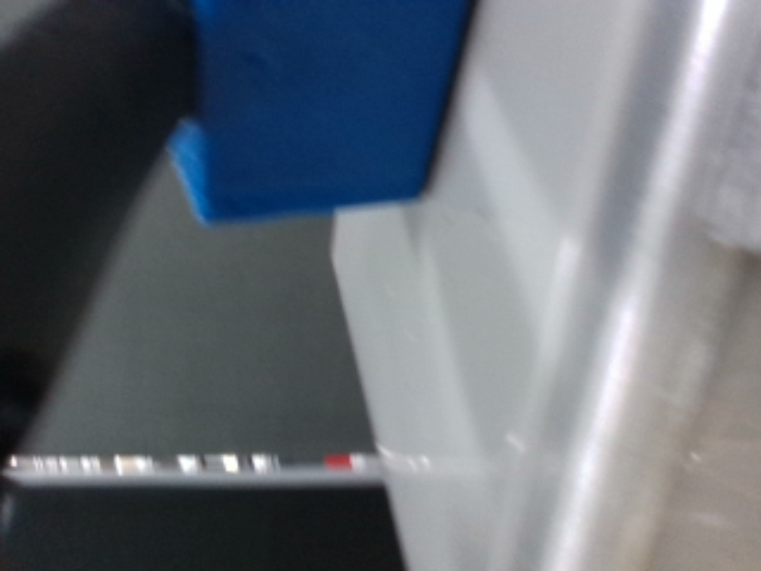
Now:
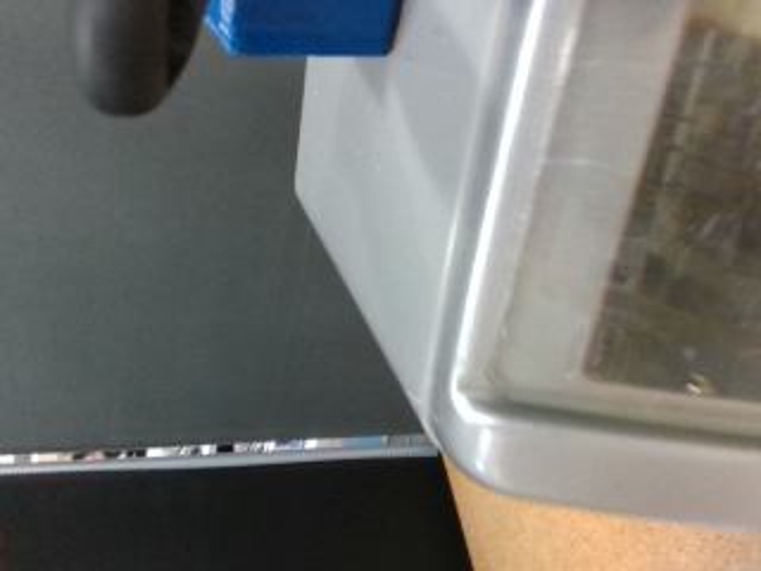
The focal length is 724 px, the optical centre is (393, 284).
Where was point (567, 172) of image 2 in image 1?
[684, 542]
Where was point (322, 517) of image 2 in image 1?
[369, 543]
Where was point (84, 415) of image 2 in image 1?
[130, 426]
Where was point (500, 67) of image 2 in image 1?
[579, 360]
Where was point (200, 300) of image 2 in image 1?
[249, 320]
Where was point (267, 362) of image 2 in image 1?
[317, 383]
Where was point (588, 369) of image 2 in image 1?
out of view
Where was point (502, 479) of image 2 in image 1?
out of view
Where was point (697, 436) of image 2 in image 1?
out of view
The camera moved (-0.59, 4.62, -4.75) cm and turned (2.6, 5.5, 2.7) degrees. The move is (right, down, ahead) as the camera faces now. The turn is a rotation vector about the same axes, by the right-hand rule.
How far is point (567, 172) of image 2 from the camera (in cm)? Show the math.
In image 1: (684, 542)
Lens distortion: small
With the camera's turn undone = (684, 542) rotated by (-2.6, -5.5, -2.7) degrees = (622, 558)
Parallax in y = 558 - 172 = 386 px
Pixels from centre = 558 - 284 = 274 px
Depth = (focal length × move down - pixels from centre × move ahead) / parallax = (724 × 4.62 - 274 × (-4.75)) / 386 = (3344.88 - (-1301.5)) / 386 = 4646.38 / 386 = 12.0 cm
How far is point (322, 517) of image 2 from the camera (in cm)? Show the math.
In image 1: (369, 543)
Lens distortion: small
With the camera's turn undone = (369, 543) rotated by (-2.6, -5.5, -2.7) degrees = (311, 585)
Parallax in y = 585 - 517 = 68 px
Pixels from centre = 585 - 284 = 301 px
Depth = (focal length × move down - pixels from centre × move ahead) / parallax = (724 × 4.62 - 301 × (-4.75)) / 68 = (3344.88 - (-1429.75)) / 68 = 4774.63 / 68 = 70.2 cm
